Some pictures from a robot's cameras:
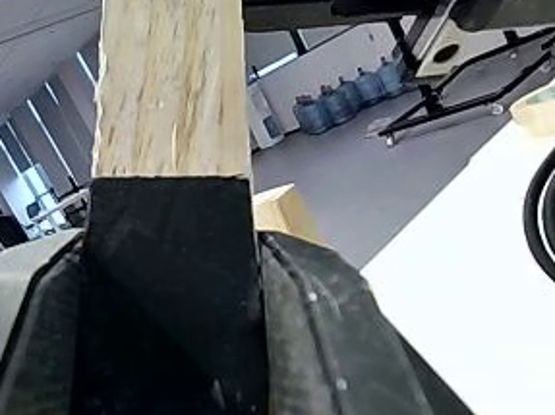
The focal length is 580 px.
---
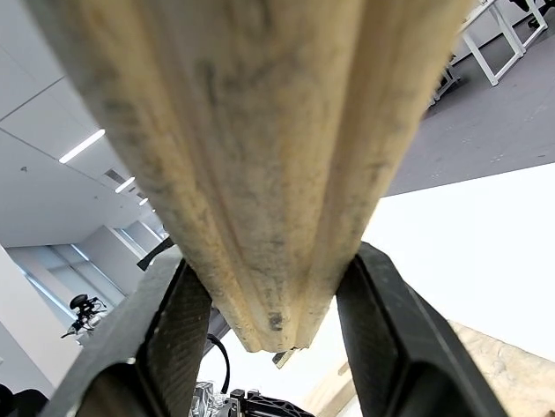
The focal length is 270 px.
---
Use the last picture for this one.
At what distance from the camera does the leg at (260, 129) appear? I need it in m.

0.040 metres

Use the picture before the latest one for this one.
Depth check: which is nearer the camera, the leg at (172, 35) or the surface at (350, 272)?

The surface at (350, 272)

